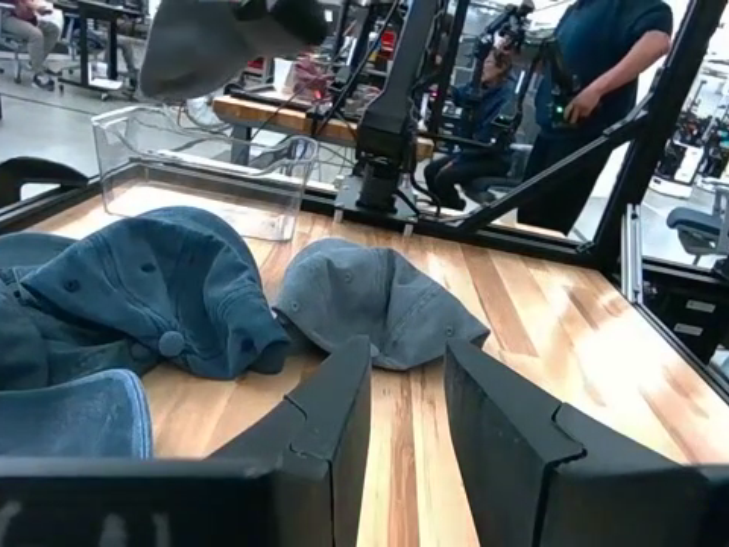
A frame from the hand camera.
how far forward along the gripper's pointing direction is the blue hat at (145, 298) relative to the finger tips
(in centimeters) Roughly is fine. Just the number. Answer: 23
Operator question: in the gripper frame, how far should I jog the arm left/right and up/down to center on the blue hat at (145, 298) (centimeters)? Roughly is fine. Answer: 17 left, 8 down
